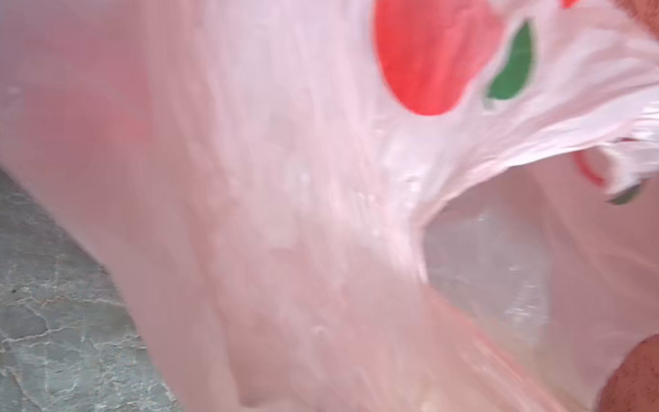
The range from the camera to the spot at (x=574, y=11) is 154 mm.
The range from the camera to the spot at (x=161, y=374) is 266 mm.
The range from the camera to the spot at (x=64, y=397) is 229 mm.
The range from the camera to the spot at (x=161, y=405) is 264 mm.
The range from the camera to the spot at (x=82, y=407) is 234 mm.
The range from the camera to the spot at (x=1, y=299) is 218 mm.
